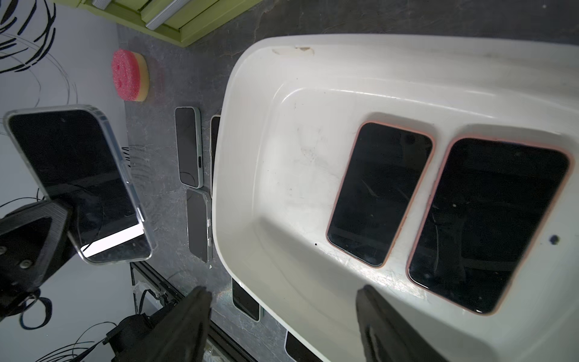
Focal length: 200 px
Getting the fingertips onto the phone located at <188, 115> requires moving 189 millimeters left, 18 millimeters up and 340 millimeters forward.
